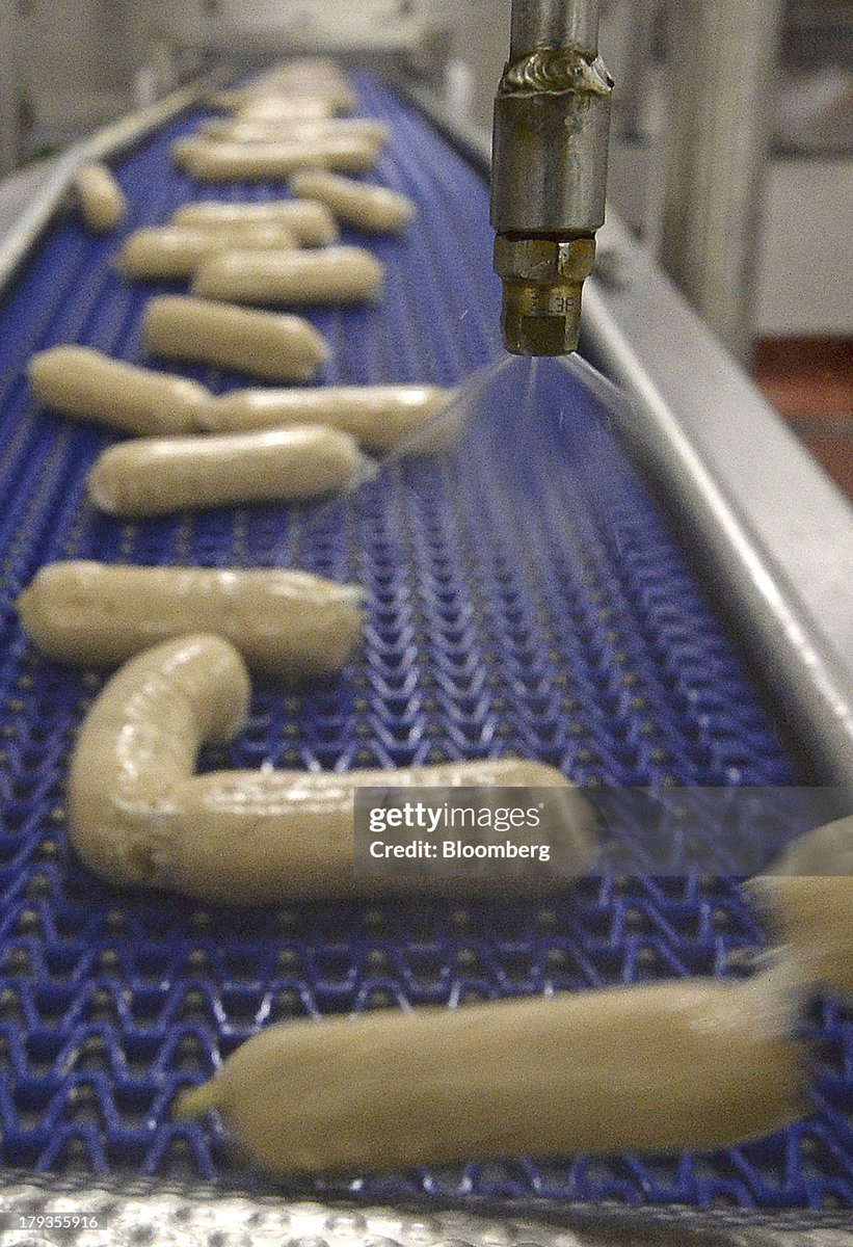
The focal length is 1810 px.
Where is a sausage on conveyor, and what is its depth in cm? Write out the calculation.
Pixel: (511, 1079)
Edges: (178, 1109), (796, 1059)
Size in pixels = sqrt((796 - 178)^2 + (1109 - 1059)^2) = 620 px
True size: about 12.2 cm
Depth = focal length * true size / size in pixels = 1810 * 12.2 / 620 = 35.6 cm
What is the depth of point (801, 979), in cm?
39.2
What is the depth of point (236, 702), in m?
0.521
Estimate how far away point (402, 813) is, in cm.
42.3
